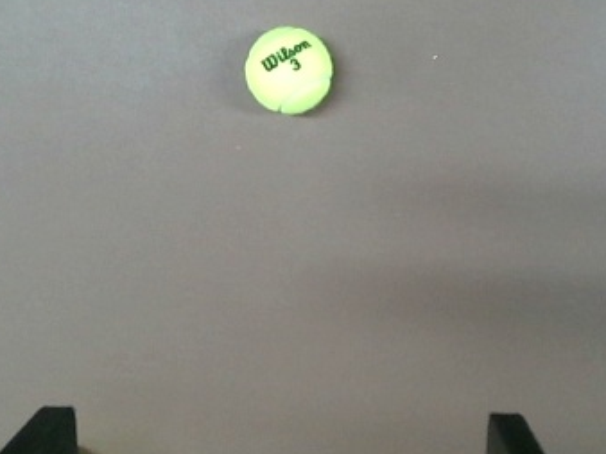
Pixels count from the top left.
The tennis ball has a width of 7 centimetres.
